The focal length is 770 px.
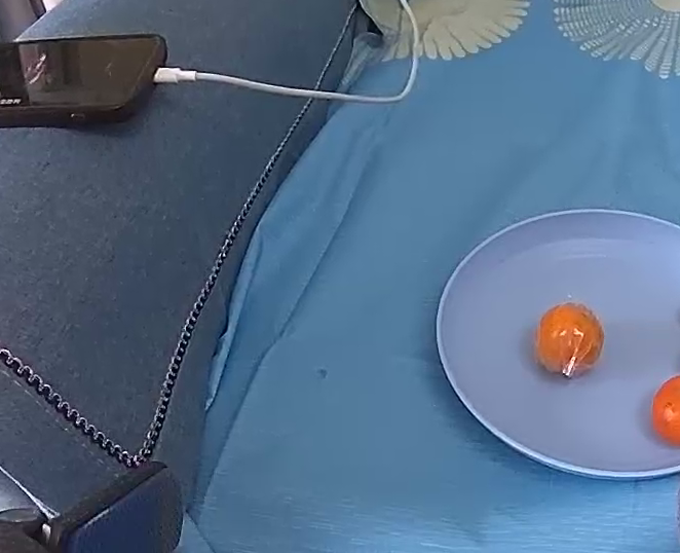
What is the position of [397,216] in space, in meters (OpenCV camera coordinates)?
(0.039, -0.042, 0.527)

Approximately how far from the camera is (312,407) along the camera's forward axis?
42.0 centimetres

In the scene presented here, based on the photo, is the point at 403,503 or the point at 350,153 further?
the point at 350,153

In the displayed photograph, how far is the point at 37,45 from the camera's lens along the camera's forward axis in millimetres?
427

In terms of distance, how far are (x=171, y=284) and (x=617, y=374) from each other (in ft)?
0.820

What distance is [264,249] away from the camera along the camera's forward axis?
516mm

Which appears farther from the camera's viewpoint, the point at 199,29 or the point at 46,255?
the point at 199,29

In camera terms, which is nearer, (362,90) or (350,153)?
(350,153)

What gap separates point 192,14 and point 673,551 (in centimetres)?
43.1

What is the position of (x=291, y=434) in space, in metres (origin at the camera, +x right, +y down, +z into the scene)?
(-0.027, 0.085, 0.409)

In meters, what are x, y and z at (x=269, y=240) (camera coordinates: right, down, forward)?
(-0.048, -0.025, 0.521)

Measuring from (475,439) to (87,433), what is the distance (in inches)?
7.62

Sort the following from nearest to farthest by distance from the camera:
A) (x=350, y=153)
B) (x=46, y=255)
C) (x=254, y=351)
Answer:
(x=46, y=255) < (x=254, y=351) < (x=350, y=153)

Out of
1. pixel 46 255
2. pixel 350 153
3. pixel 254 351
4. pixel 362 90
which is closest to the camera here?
pixel 46 255

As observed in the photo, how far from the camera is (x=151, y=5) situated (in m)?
0.483

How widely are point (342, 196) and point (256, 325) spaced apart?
0.418 ft

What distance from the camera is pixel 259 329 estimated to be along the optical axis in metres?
0.473

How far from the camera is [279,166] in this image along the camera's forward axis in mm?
551

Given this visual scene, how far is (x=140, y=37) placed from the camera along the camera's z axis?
420 mm

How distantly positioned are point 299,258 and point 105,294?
17.9 cm

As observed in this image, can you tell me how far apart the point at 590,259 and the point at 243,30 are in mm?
279

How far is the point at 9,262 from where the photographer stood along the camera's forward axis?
0.329 metres

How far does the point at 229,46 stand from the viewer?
0.492 meters
